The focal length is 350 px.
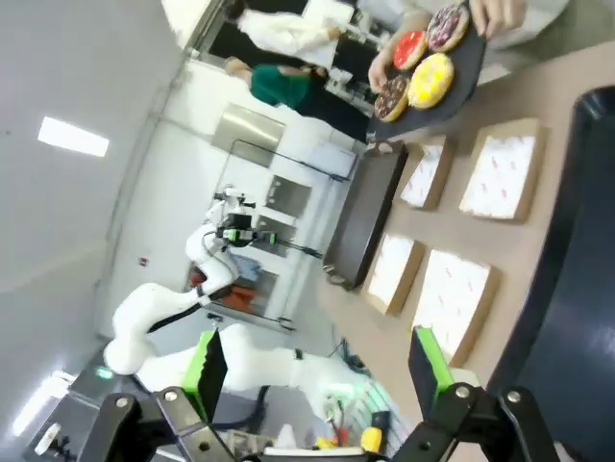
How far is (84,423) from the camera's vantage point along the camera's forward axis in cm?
252.1

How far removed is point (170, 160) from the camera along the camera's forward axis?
3.799 metres

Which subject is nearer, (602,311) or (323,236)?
(602,311)

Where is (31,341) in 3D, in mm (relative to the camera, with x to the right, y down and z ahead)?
(-2277, 828, 2082)

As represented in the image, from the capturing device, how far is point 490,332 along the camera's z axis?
377 mm

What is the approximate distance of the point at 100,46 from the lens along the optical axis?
193.9cm

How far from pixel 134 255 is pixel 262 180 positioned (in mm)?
1806

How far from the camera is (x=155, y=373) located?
712 millimetres

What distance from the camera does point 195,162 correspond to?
387.2cm

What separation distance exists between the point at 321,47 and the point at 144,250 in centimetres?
306.8

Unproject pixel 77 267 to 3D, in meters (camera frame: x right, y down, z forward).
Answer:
(-2.218, 0.266, 2.772)

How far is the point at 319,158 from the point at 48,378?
3892 millimetres

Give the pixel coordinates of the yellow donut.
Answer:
(430, 79)

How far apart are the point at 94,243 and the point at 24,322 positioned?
1.250 meters

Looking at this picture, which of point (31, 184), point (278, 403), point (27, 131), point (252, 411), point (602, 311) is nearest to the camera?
point (602, 311)

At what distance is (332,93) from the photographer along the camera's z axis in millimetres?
2734

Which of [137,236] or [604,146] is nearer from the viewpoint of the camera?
[604,146]

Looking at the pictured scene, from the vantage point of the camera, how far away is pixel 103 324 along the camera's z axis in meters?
3.779
